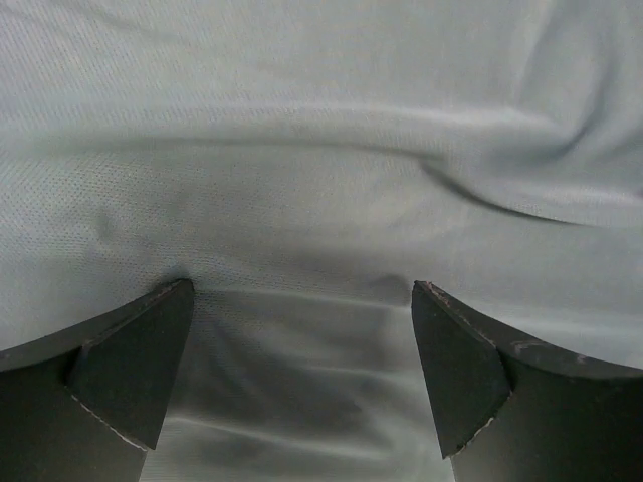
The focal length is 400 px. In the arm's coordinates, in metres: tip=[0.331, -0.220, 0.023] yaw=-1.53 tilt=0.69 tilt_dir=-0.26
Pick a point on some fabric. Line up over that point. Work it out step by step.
Fabric: pixel (302, 156)
Where the gripper would land: (296, 283)
Offset right in the image ≈ 0.002 m
Offset up in the image ≈ 0.049 m
Image right, in the arm's axes = (cos(yaw), sin(yaw)) = (cos(-1.53), sin(-1.53)) = (0.041, -0.999)
Image up, in the arm's axes = (-sin(yaw), cos(yaw)) = (0.999, 0.041)
Move = offset right × image right + offset up × image up = 0.002 × (0.041, -0.999) + 0.049 × (0.999, 0.041) = (0.049, 0.000) m
Target = tip + move = (0.331, -0.220) + (0.049, 0.000) = (0.380, -0.220) m
Length of the move = √(0.049² + 0.000²) = 0.049 m
Already lined up (within 0.02 m)? 0.049 ≥ 0.02, so no
